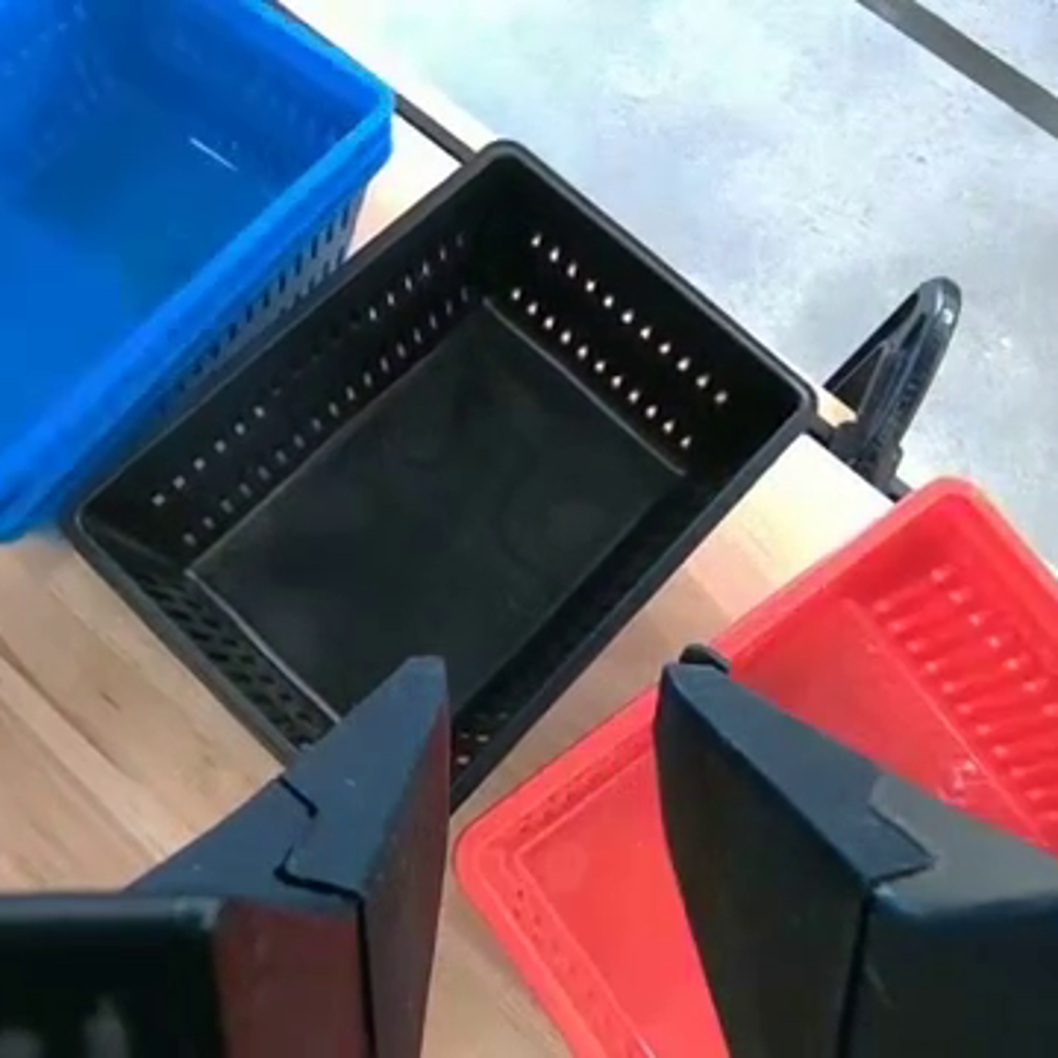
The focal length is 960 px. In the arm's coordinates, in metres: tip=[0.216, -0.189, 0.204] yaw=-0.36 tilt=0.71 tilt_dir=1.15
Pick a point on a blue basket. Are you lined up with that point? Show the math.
Blue basket: at (48, 192)
Going straight down, the gripper lands at: (461, 817)
Error right in the picture: about -0.151 m
Error up in the picture: about 0.209 m
Picture right, in the arm's axes = (cos(yaw), sin(yaw)) = (cos(-0.36), sin(-0.36)) = (0.936, -0.352)
Picture up, in the arm's axes = (-sin(yaw), cos(yaw)) = (0.352, 0.936)
Move = error right * picture right + error up * picture up = -0.151 * (0.936, -0.352) + 0.209 * (0.352, 0.936) = (-0.068, 0.249) m
Goal = tip + move = (0.216, -0.189) + (-0.068, 0.249) = (0.148, 0.060) m
Distance to move = sqrt((-0.068)^2 + 0.249^2) = 0.258 m
Lined up (within 0.02 m)? 0.258 >= 0.02, so no
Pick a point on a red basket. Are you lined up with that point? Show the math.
Red basket: at (930, 648)
Going straight down, the gripper lands at: (461, 817)
Error right in the picture: about 0.139 m
Error up in the picture: about 0.047 m
Picture right, in the arm's axes = (cos(yaw), sin(yaw)) = (cos(-0.36), sin(-0.36)) = (0.936, -0.352)
Picture up, in the arm's axes = (-sin(yaw), cos(yaw)) = (0.352, 0.936)
Move = error right * picture right + error up * picture up = 0.139 * (0.936, -0.352) + 0.047 * (0.352, 0.936) = (0.147, -0.005) m
Goal = tip + move = (0.216, -0.189) + (0.147, -0.005) = (0.363, -0.194) m
Distance to move = sqrt(0.147^2 + (-0.005)^2) = 0.147 m
Lined up (within 0.02 m)? 0.147 >= 0.02, so no
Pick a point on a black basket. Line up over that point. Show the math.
Black basket: at (454, 468)
Going straight down, the gripper lands at: (461, 817)
Error right in the picture: about -0.005 m
Error up in the picture: about 0.110 m
Picture right, in the arm's axes = (cos(yaw), sin(yaw)) = (cos(-0.36), sin(-0.36)) = (0.936, -0.352)
Picture up, in the arm's axes = (-sin(yaw), cos(yaw)) = (0.352, 0.936)
Move = error right * picture right + error up * picture up = -0.005 * (0.936, -0.352) + 0.110 * (0.352, 0.936) = (0.034, 0.105) m
Goal = tip + move = (0.216, -0.189) + (0.034, 0.105) = (0.250, -0.084) m
Distance to move = sqrt(0.034^2 + 0.105^2) = 0.110 m
Lined up to begin with (within 0.02 m)? 0.110 >= 0.02, so no
